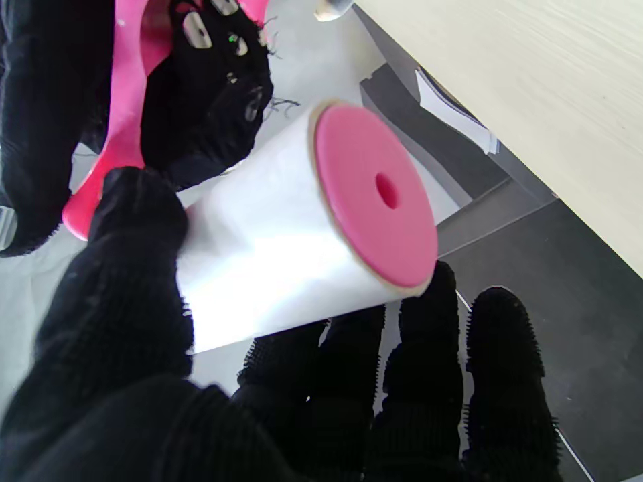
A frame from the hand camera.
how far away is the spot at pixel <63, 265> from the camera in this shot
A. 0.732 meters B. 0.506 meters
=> A.
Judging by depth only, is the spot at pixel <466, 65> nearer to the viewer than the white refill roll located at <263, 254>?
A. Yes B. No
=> B.
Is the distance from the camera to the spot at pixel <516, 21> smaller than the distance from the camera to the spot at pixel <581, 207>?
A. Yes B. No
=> A.
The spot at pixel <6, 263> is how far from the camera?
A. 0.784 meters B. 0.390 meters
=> A.
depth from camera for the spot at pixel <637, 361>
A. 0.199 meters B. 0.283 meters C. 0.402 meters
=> C.
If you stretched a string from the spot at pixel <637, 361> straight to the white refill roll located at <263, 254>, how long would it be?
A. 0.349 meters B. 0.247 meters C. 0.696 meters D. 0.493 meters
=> D.
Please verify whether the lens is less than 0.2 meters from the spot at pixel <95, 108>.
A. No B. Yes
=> B.
